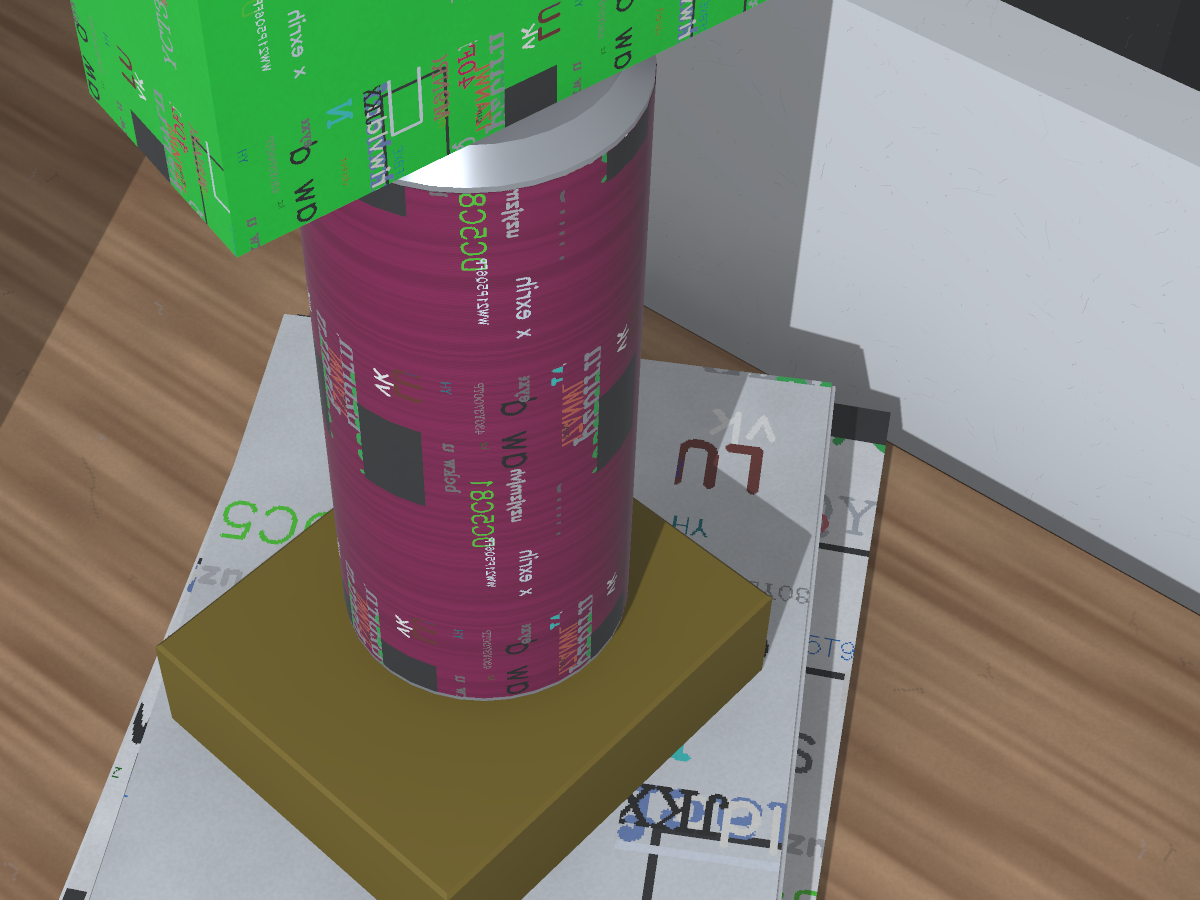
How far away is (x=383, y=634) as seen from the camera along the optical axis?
38.1cm

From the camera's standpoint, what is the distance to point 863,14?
447mm

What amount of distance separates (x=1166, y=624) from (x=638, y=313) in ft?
0.643

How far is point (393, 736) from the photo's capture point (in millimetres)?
386

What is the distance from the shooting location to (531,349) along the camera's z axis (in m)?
0.316

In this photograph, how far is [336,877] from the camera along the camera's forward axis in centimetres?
39.6

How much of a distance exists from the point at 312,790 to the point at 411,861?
0.024 meters

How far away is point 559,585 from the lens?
0.365 meters

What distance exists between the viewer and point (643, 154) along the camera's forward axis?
0.307 m

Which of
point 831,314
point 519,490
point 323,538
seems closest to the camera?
point 519,490

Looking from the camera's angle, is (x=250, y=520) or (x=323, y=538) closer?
(x=323, y=538)

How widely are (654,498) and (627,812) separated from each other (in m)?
0.076

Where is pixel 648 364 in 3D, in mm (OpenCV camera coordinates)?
(11, -19, 479)

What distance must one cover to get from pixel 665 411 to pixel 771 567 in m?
0.047

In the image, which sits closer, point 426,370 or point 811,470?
point 426,370

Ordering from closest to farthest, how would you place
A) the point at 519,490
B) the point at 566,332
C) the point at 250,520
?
the point at 566,332
the point at 519,490
the point at 250,520

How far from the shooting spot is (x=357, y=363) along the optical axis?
32.5cm

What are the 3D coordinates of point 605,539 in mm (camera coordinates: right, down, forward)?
(1, 15, 367)

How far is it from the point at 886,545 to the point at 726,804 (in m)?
0.103

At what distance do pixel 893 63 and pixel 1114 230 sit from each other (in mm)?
58

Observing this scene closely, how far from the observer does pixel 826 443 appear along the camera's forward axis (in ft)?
1.530

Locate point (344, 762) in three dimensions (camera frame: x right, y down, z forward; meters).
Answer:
(-0.045, 0.055, 0.382)
